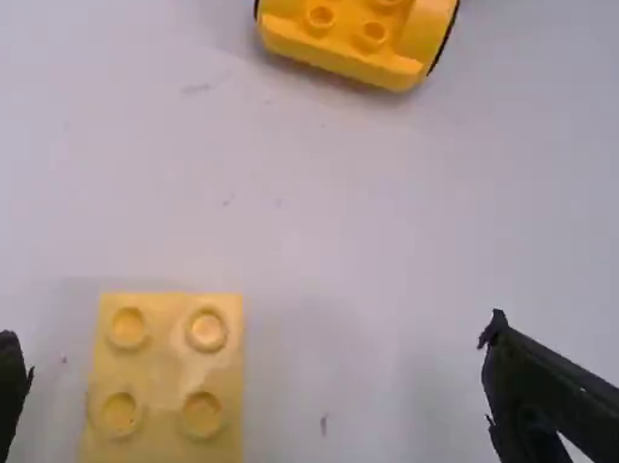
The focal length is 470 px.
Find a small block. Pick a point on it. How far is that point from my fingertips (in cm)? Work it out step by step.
Where the fingertips would meet: pixel (255, 355), depth ≈ 9.5 cm
Small block: pixel (163, 371), depth ≈ 9.7 cm
Ahead = object depth - fingertip depth = 9.7 - 9.5 = 0.2 cm
Right of the fingertips ≈ -1.9 cm
Down from the fingertips ≈ 0.4 cm
Distance = √(ahead² + right² + down²) = √(0.2² + (-1.9)² + 0.4²) = 2.0 cm
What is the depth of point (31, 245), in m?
0.129
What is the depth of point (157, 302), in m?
0.103
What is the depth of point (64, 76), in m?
0.155
